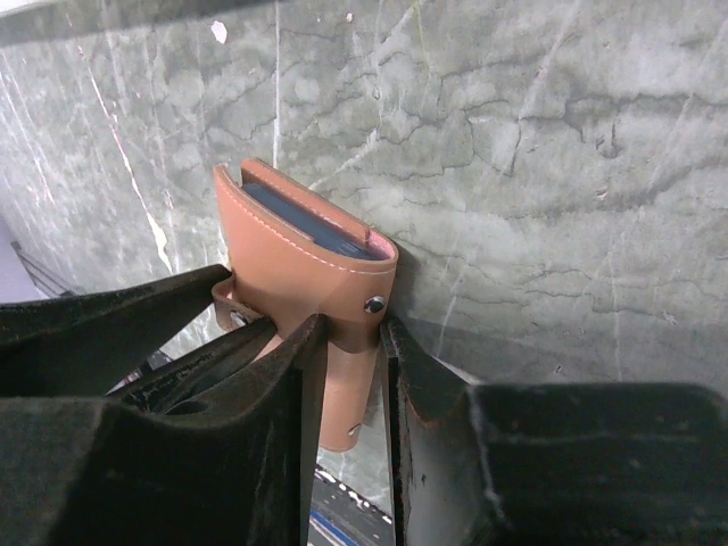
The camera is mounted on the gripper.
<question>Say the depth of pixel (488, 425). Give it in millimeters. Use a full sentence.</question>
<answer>Pixel (488, 425) is at a depth of 34 mm.</answer>
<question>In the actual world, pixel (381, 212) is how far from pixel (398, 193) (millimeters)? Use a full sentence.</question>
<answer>The estimated distance from pixel (398, 193) to pixel (381, 212) is 10 mm.</answer>
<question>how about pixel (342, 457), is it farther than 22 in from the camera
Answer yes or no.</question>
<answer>no</answer>
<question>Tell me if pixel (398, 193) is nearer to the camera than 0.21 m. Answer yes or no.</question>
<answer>yes</answer>
